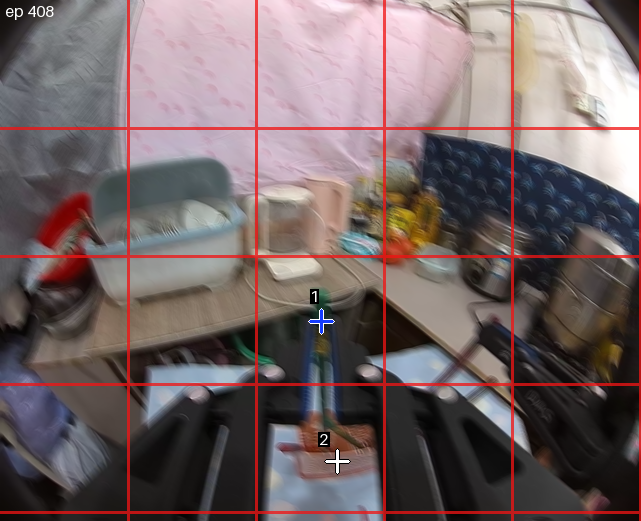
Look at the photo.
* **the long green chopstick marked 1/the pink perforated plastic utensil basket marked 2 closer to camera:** the long green chopstick
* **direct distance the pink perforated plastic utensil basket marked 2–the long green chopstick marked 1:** 9.6in
